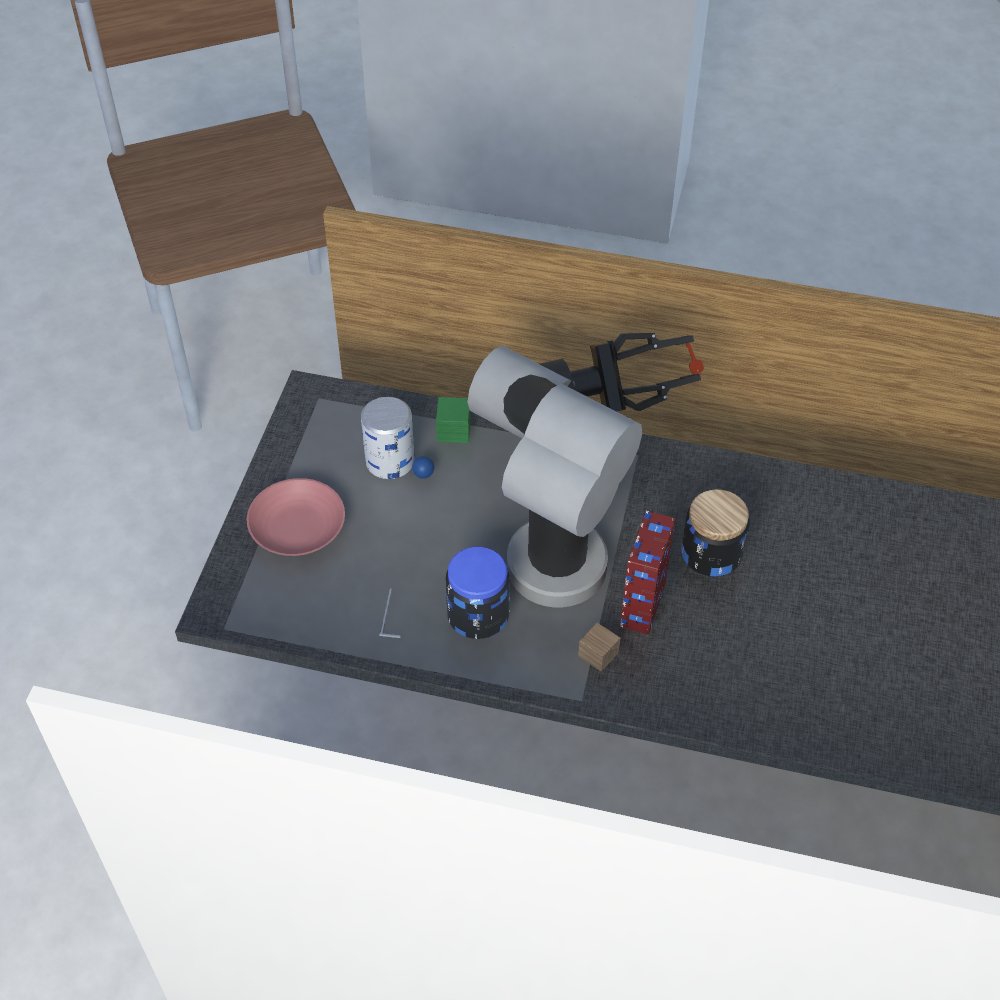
Q1. Depth of the ball near (x=423, y=467) from the viewer?
A1. About 7.4 ft.

Q2. What distance separates the block near (x=599, y=646) from the camera?
A2. About 6.7 ft.

Q3. distance from camera to the jar near (x=477, y=592)?
A3. About 6.6 ft.

Q4. which of the point at (x=691, y=184) and the bowl near (x=295, y=517) does the camera see from farther away
A4. The point at (x=691, y=184).

Q5. Estimate, in the real 3D scene, the distance from the bowl near (x=295, y=517) to the jar near (x=477, y=592).
A5. About 1.2 ft.

Q6. please estimate depth for the point at (x=382, y=631)
A6. About 6.9 ft.

Q7. camera to the point at (x=222, y=256) distance pls
A7. About 9.7 ft.

